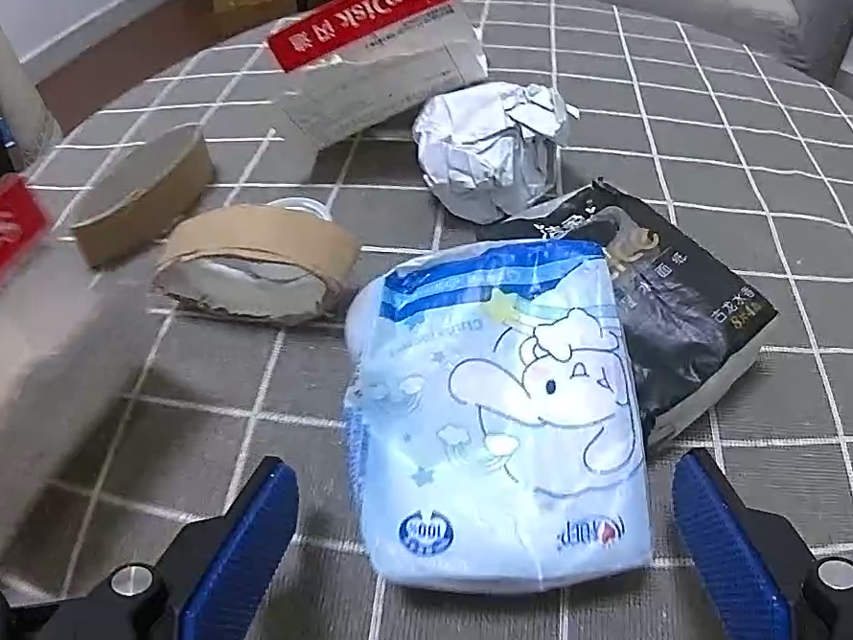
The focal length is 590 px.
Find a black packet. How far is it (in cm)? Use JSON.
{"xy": [678, 286], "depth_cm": 14.5}
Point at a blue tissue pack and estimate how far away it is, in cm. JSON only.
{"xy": [500, 411], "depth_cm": 12.3}
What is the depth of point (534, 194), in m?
0.187
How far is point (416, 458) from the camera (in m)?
0.119
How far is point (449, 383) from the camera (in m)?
0.125
